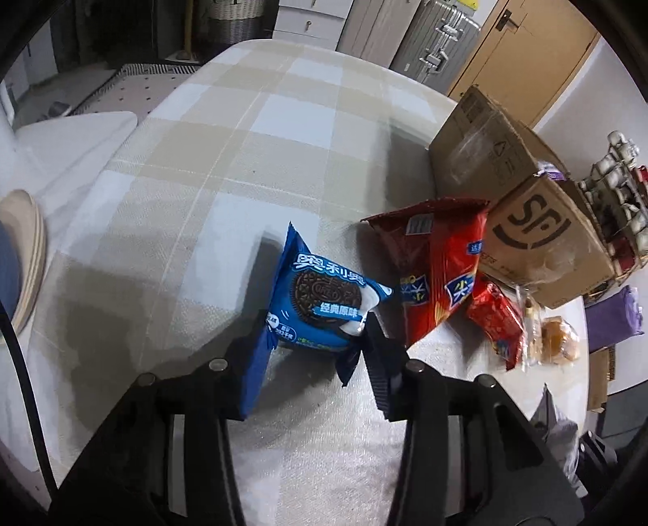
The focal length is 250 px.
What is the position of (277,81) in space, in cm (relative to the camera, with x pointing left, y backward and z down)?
(5.7, -27.7, -23.2)

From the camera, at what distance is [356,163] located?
0.227m

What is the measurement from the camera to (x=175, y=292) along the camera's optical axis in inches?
5.36

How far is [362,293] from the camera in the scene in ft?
0.391

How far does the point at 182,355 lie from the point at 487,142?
0.892ft

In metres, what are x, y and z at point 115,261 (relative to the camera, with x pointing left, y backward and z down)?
(0.143, -0.131, 0.006)

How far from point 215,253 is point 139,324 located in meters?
0.071

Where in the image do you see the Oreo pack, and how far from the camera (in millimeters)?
[324, 300], 112 millimeters

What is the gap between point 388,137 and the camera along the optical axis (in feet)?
0.871

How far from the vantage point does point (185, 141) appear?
7.62 inches

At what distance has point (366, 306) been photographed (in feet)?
0.376

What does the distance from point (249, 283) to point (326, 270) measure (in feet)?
0.183

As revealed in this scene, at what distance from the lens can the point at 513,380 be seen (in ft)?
0.541

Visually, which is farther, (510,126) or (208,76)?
(208,76)

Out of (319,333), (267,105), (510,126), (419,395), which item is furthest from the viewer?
(267,105)

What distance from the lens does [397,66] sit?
1112 millimetres

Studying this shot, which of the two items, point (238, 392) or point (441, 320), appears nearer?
point (238, 392)

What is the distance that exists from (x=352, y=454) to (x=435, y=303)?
108 mm
